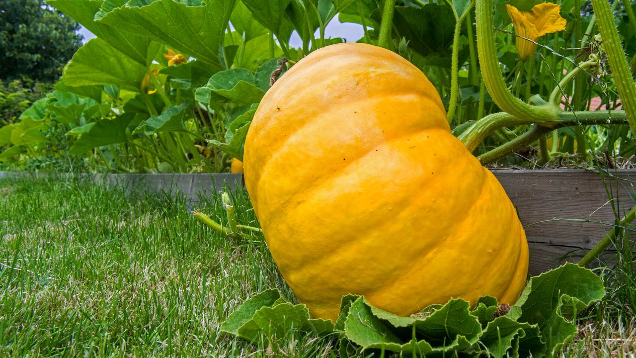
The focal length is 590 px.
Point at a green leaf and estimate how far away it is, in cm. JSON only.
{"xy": [272, 318], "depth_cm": 68.9}
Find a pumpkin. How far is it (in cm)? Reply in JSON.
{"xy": [375, 188], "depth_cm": 66.7}
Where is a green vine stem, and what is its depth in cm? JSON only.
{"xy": [511, 120], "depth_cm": 80.2}
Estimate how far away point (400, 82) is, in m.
0.75
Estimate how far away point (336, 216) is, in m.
0.67
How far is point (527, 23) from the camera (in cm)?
76.2
